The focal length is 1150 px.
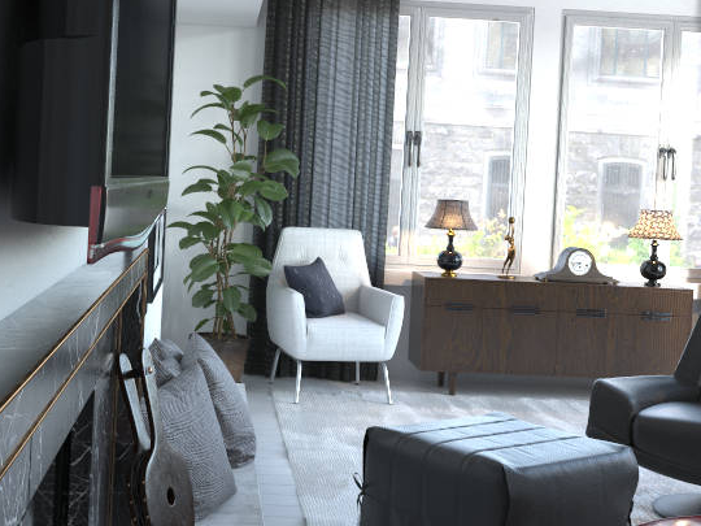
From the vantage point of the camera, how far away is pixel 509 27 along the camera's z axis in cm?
640

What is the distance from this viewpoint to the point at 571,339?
19.8 ft

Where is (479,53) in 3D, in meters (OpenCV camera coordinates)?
(0.71, -1.16, 6.39)

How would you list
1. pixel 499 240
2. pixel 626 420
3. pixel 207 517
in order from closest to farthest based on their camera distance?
pixel 207 517, pixel 626 420, pixel 499 240

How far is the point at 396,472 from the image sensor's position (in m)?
3.26

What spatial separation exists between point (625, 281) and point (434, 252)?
1.04m

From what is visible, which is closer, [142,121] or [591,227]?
[142,121]

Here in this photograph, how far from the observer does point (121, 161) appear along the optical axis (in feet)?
3.67

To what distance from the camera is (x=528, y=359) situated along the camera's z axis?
19.7 ft

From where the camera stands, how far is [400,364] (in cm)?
645

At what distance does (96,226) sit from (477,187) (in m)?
5.61

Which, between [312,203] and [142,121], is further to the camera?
[312,203]

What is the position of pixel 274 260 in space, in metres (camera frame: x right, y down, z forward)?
(-0.40, -0.01, 6.00)

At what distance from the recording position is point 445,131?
6398 mm

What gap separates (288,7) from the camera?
6.07 metres

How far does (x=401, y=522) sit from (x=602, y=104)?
151 inches

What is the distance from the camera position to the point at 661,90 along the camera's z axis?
6500 mm

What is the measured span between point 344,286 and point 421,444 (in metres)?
2.89

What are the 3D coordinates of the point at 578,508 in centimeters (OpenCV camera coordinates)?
(60, 65, 315)

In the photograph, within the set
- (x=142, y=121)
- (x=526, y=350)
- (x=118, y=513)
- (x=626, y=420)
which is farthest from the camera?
(x=526, y=350)

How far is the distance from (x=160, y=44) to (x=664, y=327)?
15.9 feet

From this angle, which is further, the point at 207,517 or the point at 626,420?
the point at 626,420

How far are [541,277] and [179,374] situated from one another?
3121mm
